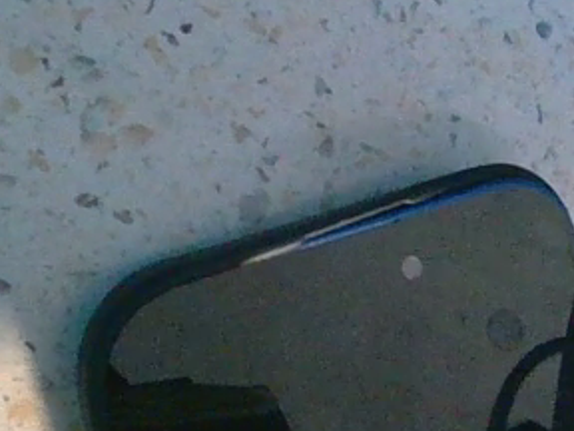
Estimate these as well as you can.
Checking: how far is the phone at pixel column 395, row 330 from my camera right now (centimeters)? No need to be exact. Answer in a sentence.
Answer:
The phone at pixel column 395, row 330 lies at roughly 11 centimeters from the camera.
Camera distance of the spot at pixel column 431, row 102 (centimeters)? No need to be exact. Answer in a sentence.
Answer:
The range from the camera to the spot at pixel column 431, row 102 is 12 centimeters.
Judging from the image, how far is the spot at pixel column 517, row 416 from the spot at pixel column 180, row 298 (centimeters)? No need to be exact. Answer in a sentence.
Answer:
The vector from the spot at pixel column 517, row 416 to the spot at pixel column 180, row 298 has a length of 6 centimeters.
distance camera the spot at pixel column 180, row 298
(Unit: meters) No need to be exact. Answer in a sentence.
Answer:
The spot at pixel column 180, row 298 sits 0.09 meters from the camera.
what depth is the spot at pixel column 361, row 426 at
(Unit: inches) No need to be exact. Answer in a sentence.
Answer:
In this image, the depth of the spot at pixel column 361, row 426 is roughly 4 inches.
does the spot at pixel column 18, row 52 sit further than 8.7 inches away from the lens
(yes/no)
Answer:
No.
